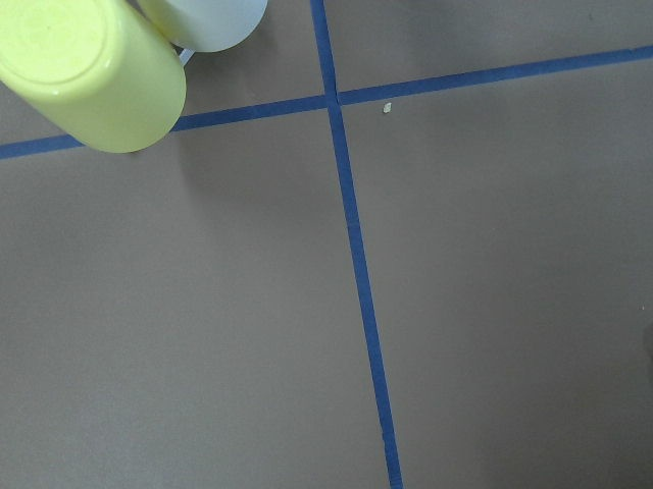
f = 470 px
Please report the distance between the lens and the spot at pixel column 322, row 173. Measure in centimetres. 34.7 centimetres
camera to the spot at pixel column 133, row 106 distance pls
Measure in centimetres. 21.7 centimetres
Depth reading at the spot at pixel column 578, row 189? Measure in centimetres. 36.1 centimetres
Can you estimate how far the spot at pixel column 133, row 106 is from the spot at pixel column 578, row 189? Measure in centimetres. 31.5 centimetres
what is distance of the spot at pixel column 517, row 76 to the camera
Measure in centimetres. 35.3 centimetres
How far from the spot at pixel column 383, row 203 is the spot at pixel column 539, row 450? Measure in centimetres. 23.0 centimetres
